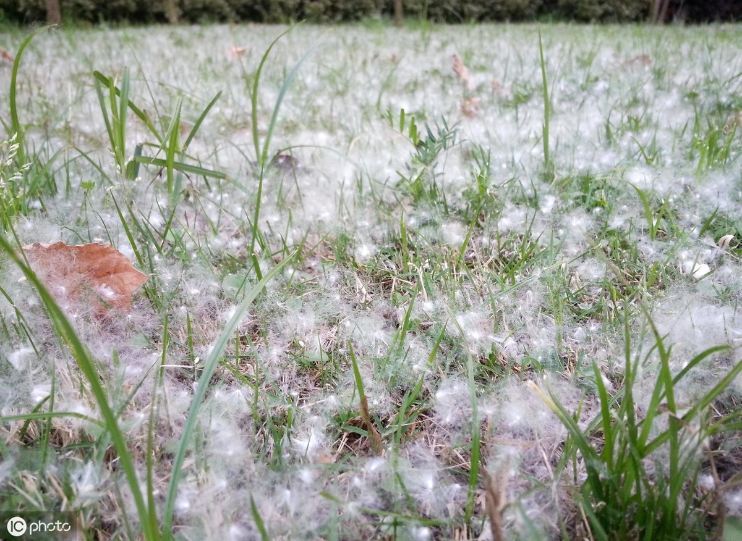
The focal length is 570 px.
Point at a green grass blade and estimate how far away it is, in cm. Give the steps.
Pixel: (201, 393)
Endpoints: (164, 537), (293, 255)
Apparent size = √((293 - 164)² + (537 - 255)²) = 310 px
Real size ≈ 13.6 cm
Distance = focal length · real size / apparent size = 570 · 13.6 / 310 = 25.0 cm
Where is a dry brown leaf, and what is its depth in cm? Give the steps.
Pixel: (86, 275)
Endpoints: (26, 254), (137, 288)
Apparent size = √((137 - 26)² + (288 - 254)²) = 116 px
Real size ≈ 7.2 cm
Distance = focal length · real size / apparent size = 570 · 7.2 / 116 = 35.4 cm
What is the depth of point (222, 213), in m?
0.476
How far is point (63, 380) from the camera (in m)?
0.299
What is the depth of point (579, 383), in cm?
31.3
